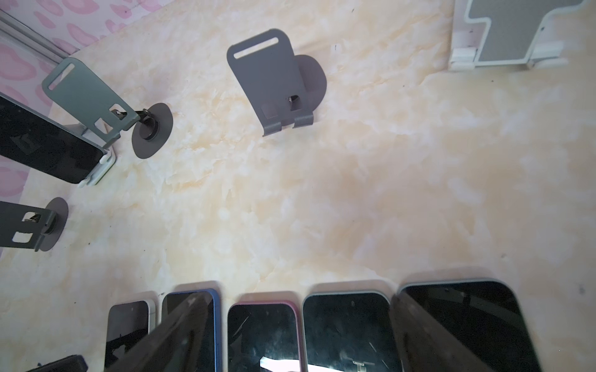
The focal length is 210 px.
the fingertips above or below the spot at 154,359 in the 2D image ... above
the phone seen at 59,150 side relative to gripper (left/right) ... left
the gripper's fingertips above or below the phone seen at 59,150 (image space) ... below
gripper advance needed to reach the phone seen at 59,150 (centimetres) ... 22
